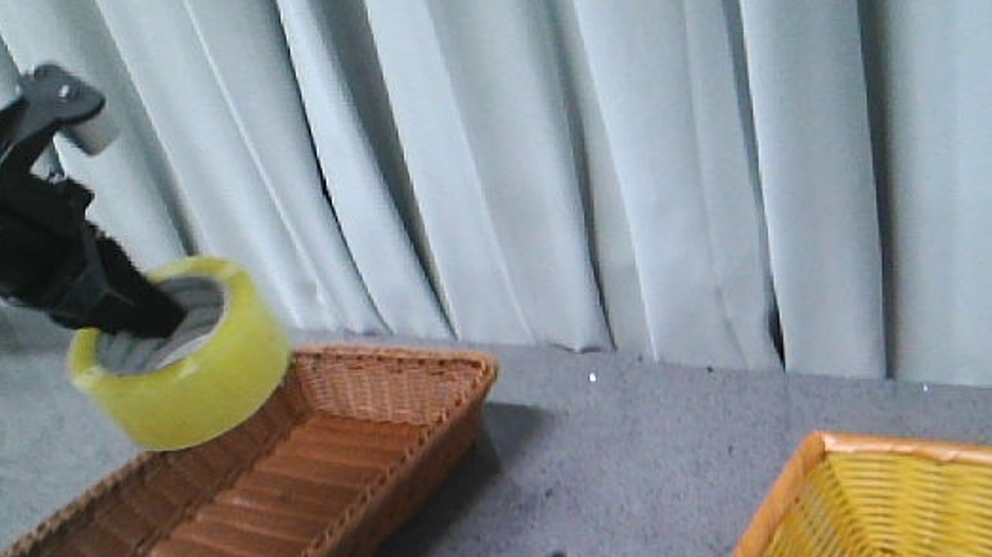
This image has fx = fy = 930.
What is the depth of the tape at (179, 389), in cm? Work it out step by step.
Real size ≈ 10.0 cm
Edge pixels: (113, 416), (258, 297)
Size in the image = √((258 - 113)² + (416 - 297)²) = 188 px
Distance from the camera = focal length · real size / size in the image = 930 · 10.0 / 188 = 49.5 cm
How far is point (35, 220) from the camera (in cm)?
46.1
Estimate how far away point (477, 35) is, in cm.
70.8
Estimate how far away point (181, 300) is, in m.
0.536
